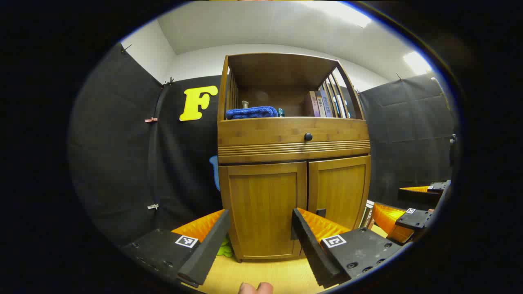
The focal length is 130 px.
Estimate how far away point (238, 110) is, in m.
0.47
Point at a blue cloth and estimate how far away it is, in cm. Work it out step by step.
Pixel: (262, 111)
Edge pixels: (225, 113), (276, 111)
Apparent size = √((276 - 225)² + (113 - 111)²) = 51 px
Real size ≈ 19.0 cm
Depth = focal length · real size / apparent size = 130 · 19.0 / 51 = 48.4 cm
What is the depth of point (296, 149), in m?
0.39
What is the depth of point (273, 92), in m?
0.82
